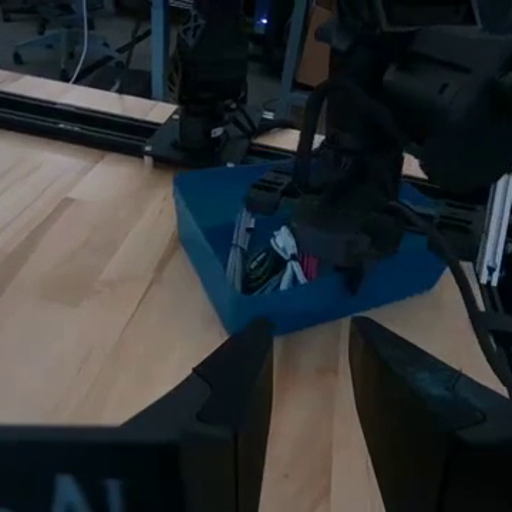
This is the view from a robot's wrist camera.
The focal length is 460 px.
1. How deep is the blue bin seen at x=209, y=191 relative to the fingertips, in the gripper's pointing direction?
35.9 cm
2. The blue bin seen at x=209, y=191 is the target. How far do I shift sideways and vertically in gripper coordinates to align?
7.4 cm left, then 3.7 cm down
